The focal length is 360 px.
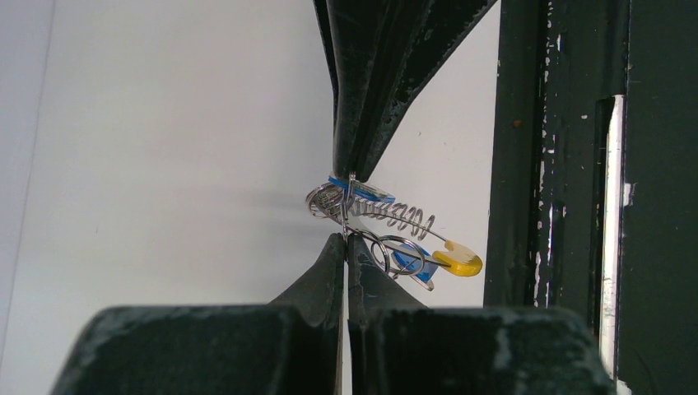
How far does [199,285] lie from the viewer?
0.433m

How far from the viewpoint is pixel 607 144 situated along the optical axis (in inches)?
11.48

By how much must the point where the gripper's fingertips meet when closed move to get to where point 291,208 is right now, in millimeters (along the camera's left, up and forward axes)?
(65, 8, 247)

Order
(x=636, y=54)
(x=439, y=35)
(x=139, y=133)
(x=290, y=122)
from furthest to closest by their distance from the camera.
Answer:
(x=139, y=133) → (x=290, y=122) → (x=636, y=54) → (x=439, y=35)

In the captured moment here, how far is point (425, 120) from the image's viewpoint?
1.155 feet

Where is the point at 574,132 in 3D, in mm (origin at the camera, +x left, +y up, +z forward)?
(-191, 58, 302)

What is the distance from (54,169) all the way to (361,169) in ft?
2.120

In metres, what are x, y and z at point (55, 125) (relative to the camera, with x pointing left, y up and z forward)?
(0.476, 0.121, 0.564)

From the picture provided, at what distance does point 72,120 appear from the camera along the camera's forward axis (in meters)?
0.550

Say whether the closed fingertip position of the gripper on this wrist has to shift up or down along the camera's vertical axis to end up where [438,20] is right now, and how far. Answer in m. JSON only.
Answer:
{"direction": "up", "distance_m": 0.057}

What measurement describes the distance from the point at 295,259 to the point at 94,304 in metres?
0.331

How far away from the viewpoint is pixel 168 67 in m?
0.487

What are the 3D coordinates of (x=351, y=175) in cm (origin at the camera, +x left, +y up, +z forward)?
(0.0, 0.8, 11.9)

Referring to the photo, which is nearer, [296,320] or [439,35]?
[296,320]

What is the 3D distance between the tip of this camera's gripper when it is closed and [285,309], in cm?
11.5

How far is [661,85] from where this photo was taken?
11.05 inches

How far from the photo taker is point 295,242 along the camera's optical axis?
0.391 meters

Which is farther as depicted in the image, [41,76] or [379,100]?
[41,76]

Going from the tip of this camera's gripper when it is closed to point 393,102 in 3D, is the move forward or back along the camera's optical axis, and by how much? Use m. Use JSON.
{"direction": "back", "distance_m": 0.054}

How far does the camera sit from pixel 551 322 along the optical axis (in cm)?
3.2

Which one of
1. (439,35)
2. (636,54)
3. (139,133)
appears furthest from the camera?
(139,133)

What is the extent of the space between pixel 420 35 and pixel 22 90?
2.409 ft

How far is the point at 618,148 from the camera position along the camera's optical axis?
11.36 inches

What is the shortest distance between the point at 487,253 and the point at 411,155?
0.384 ft

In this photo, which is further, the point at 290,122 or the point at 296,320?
the point at 290,122

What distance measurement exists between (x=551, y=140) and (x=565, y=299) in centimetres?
13.6

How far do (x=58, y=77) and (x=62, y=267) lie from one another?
30.7 centimetres
